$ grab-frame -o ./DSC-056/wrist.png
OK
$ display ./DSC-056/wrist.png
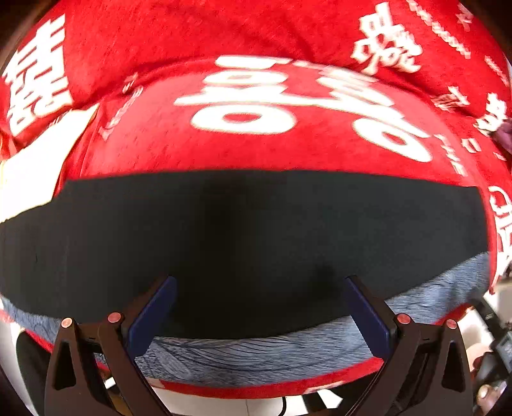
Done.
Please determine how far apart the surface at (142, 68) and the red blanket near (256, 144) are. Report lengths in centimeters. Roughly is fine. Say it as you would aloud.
thirty-four centimetres
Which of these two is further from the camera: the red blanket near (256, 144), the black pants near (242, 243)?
the red blanket
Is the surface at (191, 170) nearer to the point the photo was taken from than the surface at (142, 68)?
yes
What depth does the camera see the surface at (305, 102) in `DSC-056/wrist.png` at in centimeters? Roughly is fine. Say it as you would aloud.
twenty-three centimetres
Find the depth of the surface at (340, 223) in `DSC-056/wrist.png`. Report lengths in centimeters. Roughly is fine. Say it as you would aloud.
fifteen centimetres
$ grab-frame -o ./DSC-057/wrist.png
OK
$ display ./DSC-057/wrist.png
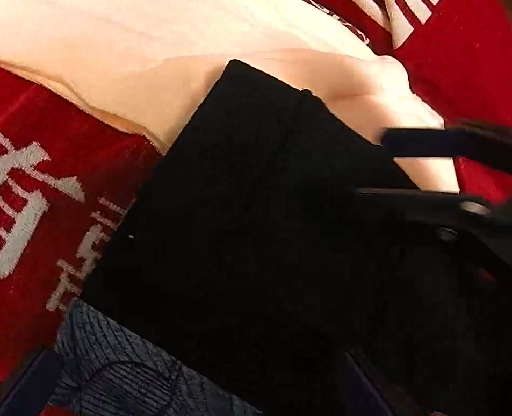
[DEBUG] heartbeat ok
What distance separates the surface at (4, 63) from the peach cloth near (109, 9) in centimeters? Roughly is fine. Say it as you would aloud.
nine centimetres
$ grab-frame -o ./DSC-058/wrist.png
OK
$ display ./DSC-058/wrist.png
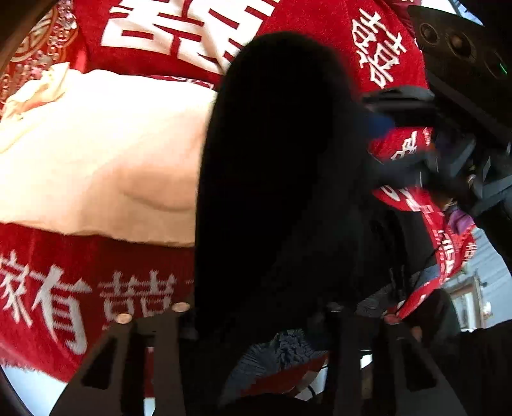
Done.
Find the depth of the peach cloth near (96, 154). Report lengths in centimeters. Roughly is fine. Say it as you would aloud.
fourteen centimetres
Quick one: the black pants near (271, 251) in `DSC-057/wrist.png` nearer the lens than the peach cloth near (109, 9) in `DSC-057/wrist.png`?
yes
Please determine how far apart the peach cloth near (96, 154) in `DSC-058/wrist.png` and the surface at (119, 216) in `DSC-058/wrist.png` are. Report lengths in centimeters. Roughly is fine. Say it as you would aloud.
eight centimetres
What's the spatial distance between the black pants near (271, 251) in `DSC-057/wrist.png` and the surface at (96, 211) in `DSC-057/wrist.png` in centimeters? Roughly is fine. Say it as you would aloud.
eight centimetres
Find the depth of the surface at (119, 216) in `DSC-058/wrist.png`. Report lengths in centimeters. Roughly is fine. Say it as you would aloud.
thirteen centimetres
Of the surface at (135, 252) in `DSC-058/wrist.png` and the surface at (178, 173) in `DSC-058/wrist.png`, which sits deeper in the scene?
the surface at (178, 173) in `DSC-058/wrist.png`
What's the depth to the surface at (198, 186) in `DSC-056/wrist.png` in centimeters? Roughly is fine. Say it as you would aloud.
sixteen centimetres
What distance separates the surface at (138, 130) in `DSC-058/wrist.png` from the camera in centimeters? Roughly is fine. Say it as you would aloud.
eighteen centimetres
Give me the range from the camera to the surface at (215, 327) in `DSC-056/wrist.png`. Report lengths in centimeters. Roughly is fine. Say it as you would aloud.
twelve centimetres
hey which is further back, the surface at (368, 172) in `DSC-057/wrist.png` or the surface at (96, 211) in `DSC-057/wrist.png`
the surface at (368, 172) in `DSC-057/wrist.png`
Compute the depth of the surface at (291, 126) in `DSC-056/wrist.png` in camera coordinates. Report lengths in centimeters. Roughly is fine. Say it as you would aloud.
twenty centimetres
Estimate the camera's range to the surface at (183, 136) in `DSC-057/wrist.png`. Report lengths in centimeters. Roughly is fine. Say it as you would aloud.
fourteen centimetres
